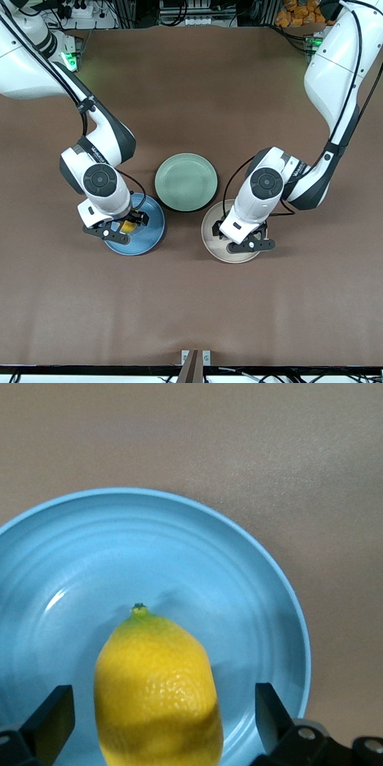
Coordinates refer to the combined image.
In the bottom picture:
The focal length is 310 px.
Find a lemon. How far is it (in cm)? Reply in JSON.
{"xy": [156, 694], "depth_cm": 12.4}
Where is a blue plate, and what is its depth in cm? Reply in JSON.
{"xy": [88, 575], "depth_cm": 16.5}
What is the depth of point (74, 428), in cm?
16.7
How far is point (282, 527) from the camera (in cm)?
18.1
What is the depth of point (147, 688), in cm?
12.5
